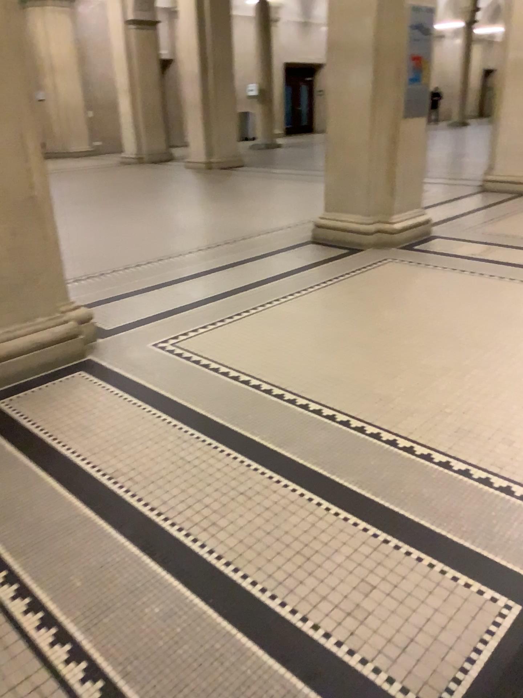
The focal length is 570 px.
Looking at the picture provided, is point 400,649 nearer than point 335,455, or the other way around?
point 400,649

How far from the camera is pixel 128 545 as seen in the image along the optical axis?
6.25 ft

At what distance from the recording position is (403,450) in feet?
7.79

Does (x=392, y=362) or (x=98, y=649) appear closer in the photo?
(x=98, y=649)

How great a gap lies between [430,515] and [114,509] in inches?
44.1

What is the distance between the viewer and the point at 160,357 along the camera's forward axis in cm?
332

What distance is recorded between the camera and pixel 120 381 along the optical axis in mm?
3045

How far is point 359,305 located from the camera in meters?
4.05

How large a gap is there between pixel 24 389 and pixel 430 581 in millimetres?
2216

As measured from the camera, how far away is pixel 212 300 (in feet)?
13.9

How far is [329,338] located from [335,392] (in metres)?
0.71

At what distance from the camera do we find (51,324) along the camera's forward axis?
328cm

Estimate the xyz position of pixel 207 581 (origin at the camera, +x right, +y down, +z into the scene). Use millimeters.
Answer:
(-163, 730, 1755)

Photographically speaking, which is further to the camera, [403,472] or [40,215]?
[40,215]

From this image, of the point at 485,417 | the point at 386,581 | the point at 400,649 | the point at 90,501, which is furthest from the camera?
the point at 485,417

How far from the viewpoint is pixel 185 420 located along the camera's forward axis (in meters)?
2.66

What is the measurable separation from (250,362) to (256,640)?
1.81 meters

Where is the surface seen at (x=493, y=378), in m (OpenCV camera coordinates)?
(1.18, 0.19, 2.91)

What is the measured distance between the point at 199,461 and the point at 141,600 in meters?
0.73

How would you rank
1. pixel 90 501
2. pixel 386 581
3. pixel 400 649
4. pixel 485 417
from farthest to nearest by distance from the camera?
pixel 485 417
pixel 90 501
pixel 386 581
pixel 400 649

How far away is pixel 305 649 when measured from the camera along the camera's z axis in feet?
4.94

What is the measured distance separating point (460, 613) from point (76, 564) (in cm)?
117

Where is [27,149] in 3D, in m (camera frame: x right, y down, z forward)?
(-1.20, -0.99, 2.97)
